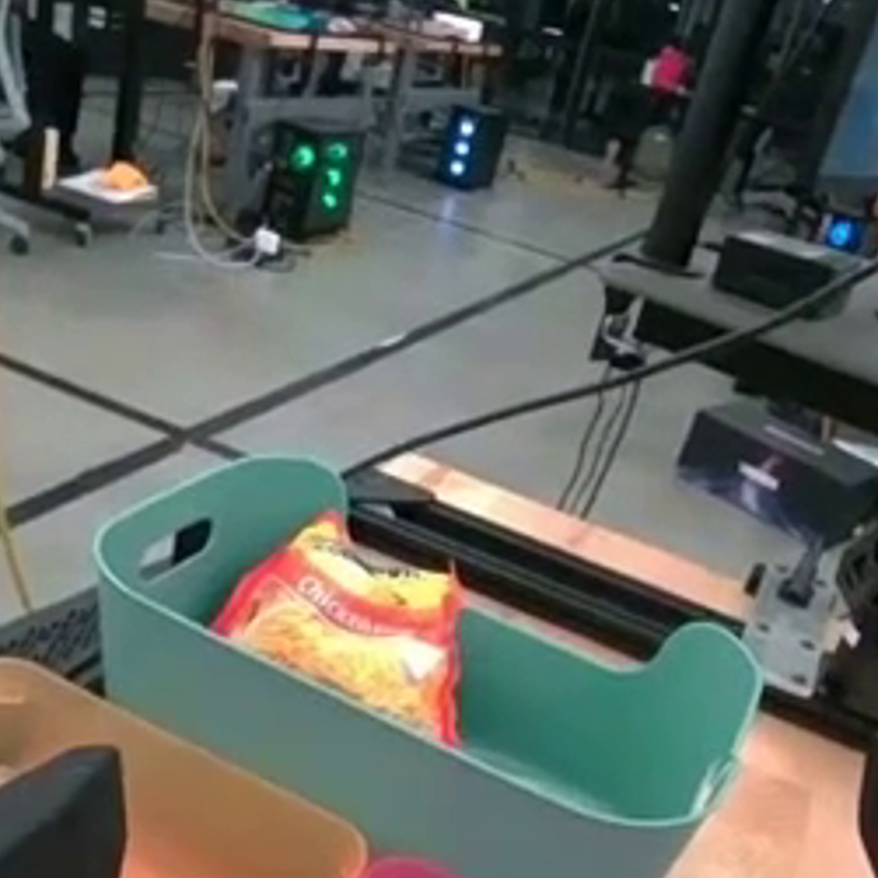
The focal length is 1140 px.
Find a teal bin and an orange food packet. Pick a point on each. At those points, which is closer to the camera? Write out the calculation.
Teal bin: at (561, 806), depth ~ 38.6 cm
Orange food packet: at (344, 617), depth ~ 53.4 cm
Comparison: 38.6 < 53.4
Answer: teal bin
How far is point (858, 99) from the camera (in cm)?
92.8
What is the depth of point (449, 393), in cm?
352.4
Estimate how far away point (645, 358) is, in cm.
114.3
